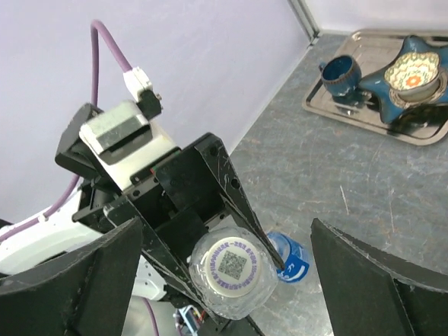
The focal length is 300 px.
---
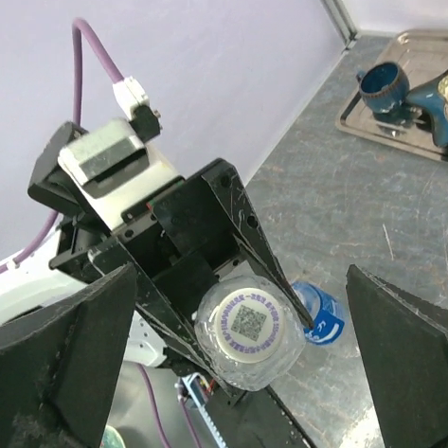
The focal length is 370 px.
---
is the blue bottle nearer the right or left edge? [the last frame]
right

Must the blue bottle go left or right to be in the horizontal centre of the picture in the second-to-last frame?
left

